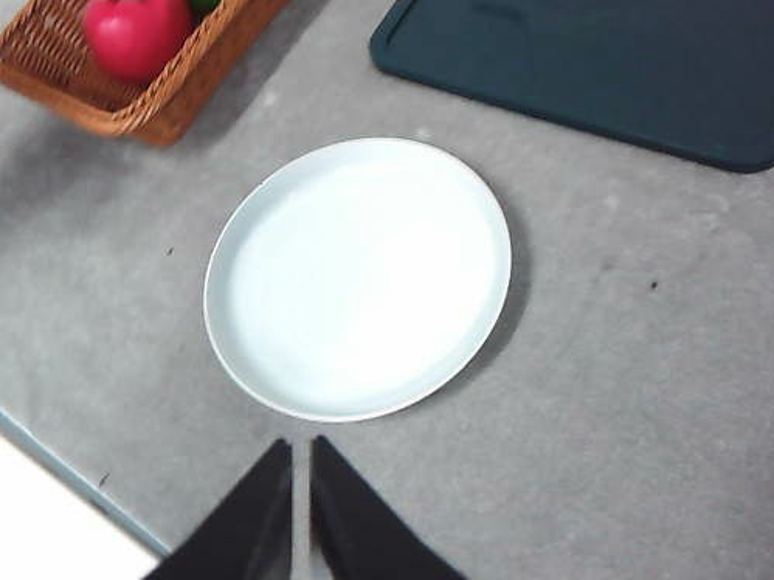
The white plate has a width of 18.6 cm.
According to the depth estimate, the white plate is 42.3 cm from the camera.
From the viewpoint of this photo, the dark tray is 43.7 cm away.
